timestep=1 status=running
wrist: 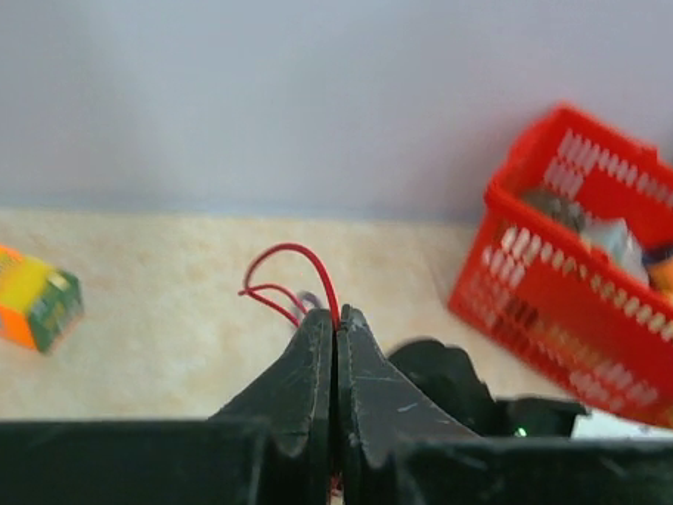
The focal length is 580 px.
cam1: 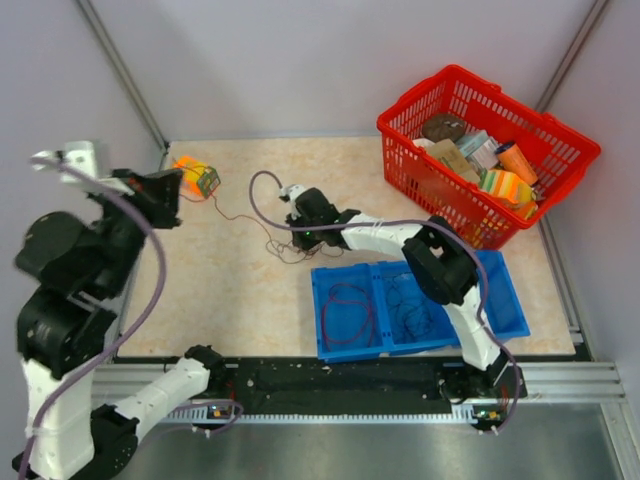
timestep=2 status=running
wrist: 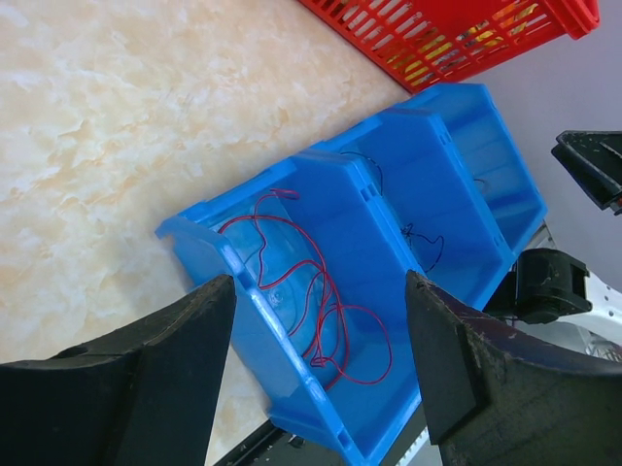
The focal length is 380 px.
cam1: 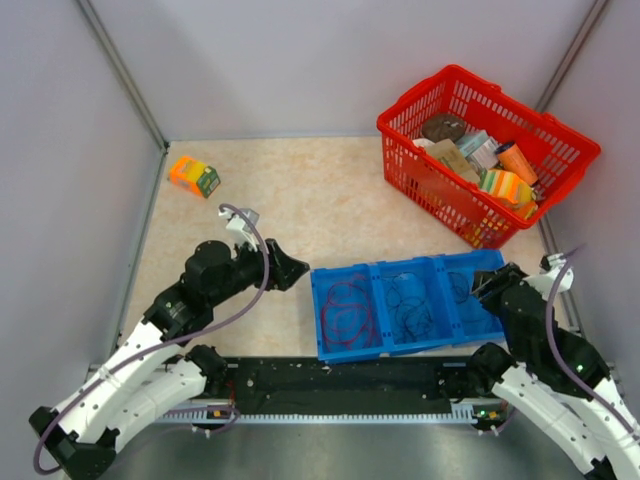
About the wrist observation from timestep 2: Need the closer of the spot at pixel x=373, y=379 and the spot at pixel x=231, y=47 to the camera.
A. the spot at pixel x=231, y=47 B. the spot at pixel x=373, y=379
B. the spot at pixel x=373, y=379
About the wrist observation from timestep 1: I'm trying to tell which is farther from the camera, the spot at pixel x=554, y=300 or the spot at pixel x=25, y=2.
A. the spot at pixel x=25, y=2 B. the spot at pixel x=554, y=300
B. the spot at pixel x=554, y=300
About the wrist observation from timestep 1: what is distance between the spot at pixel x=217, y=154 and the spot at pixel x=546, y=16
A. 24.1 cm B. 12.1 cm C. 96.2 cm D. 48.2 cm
D. 48.2 cm
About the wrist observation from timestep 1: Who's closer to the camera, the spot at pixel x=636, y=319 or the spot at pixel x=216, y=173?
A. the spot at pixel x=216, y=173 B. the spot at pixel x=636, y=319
B. the spot at pixel x=636, y=319
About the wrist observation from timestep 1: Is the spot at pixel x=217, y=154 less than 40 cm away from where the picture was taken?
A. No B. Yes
A. No
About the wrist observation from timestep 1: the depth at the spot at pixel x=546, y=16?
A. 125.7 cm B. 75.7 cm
B. 75.7 cm
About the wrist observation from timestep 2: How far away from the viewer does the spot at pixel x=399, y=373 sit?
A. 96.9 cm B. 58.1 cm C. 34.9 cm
C. 34.9 cm
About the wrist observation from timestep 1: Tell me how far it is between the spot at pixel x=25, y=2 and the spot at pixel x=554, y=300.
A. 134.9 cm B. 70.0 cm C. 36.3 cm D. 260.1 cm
B. 70.0 cm
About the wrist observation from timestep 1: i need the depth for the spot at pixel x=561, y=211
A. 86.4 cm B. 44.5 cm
A. 86.4 cm
